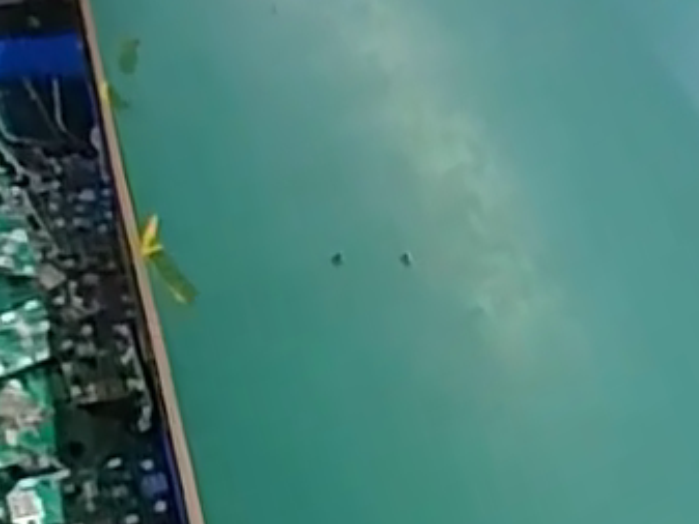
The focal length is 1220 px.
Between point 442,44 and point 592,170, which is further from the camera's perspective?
point 442,44

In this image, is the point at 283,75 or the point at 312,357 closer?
the point at 312,357

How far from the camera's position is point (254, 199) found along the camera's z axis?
1.604 feet

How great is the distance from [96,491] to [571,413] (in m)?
0.21

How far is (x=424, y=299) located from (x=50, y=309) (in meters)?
0.20

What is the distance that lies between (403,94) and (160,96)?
105 millimetres

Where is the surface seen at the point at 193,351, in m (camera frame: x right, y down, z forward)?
(-0.055, 0.032, 0.440)

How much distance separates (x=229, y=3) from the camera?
22.32 inches

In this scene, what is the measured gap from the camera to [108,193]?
0.64 m

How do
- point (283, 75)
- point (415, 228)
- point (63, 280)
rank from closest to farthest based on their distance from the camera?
point (415, 228)
point (283, 75)
point (63, 280)

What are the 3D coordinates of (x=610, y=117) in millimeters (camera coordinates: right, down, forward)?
(109, -61, 505)

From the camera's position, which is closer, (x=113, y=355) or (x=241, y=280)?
(x=241, y=280)

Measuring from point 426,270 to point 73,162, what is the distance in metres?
0.28

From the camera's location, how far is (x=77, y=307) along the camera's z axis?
57.9 centimetres

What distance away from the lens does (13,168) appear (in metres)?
0.65

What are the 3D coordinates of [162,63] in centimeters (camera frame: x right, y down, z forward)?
(-8.2, -8.8, 54.2)

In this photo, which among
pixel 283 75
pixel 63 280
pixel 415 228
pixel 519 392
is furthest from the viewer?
pixel 63 280

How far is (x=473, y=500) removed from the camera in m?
0.40

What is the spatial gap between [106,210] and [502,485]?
0.30 metres

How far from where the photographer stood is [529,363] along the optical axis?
0.44m

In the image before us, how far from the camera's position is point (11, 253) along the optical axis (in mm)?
592

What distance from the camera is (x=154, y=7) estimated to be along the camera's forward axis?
56.3 cm

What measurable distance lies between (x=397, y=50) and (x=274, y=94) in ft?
0.23
